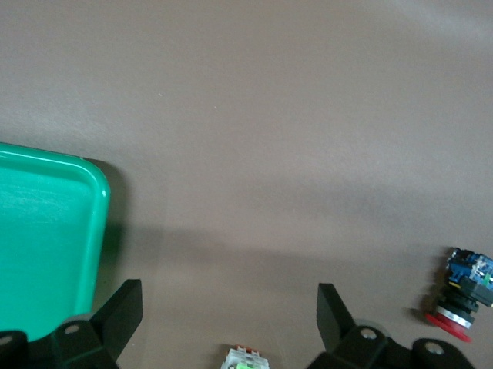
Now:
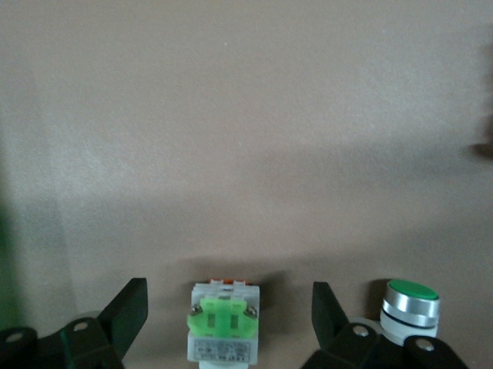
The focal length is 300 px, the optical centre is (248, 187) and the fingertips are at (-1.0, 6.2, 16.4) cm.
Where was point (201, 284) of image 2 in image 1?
[233, 350]
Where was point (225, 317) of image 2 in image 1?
out of view
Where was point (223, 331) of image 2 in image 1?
out of view
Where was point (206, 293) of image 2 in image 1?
[238, 359]
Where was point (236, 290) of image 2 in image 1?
[255, 360]
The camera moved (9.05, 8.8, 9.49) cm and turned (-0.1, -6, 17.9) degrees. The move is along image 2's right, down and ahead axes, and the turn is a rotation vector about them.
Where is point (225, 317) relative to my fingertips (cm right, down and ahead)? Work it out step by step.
Match in image 1: out of view, so can't triangulate
Depth by eye ≈ 15.0 cm
Right of the camera = (x - centre x) * depth / focal length = (225 - 248) * 15.0 / 300 = -1.1 cm
Down from the camera = (y - centre y) * depth / focal length = (317 - 187) * 15.0 / 300 = 6.5 cm
From the fingertips = (right, down, depth) - fingertips = (-1.1, 6.5, 15.0) - (-1.0, 6.2, 16.4) = (-0.1, 0.3, -1.4) cm
Between the fingers? yes
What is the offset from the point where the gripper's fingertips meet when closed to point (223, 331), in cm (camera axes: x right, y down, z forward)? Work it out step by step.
Match in image 1: out of view, so can't triangulate
Depth by eye ≈ 15.0 cm
Right of the camera = (x - centre x) * depth / focal length = (223 - 248) * 15.0 / 300 = -1.2 cm
Down from the camera = (y - centre y) * depth / focal length = (331 - 187) * 15.0 / 300 = 7.2 cm
From the fingertips = (right, down, depth) - fingertips = (-1.2, 7.2, 15.0) - (-1.0, 6.2, 16.4) = (-0.2, 1.0, -1.4) cm
Between the fingers? yes
